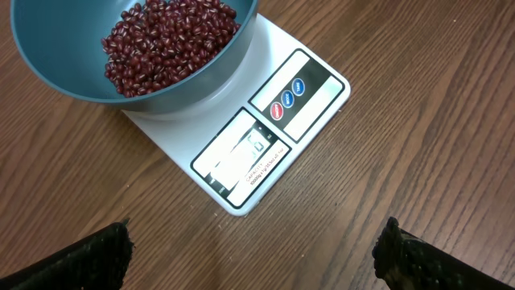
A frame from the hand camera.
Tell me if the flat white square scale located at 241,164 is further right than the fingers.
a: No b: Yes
a
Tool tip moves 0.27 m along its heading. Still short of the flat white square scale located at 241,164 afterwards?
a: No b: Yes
a
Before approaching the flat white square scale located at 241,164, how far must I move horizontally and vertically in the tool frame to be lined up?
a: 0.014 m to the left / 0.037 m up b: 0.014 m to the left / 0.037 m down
b
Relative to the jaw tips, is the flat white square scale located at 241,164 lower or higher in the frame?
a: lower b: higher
b
